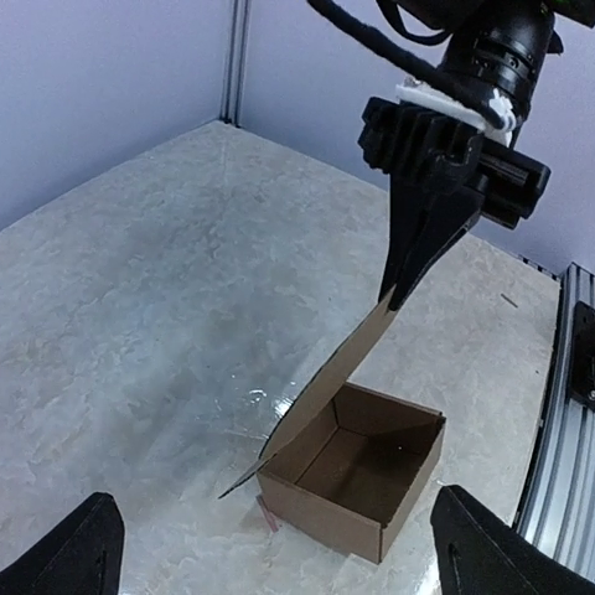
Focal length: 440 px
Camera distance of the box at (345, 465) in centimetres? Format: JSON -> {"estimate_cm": 35.8}
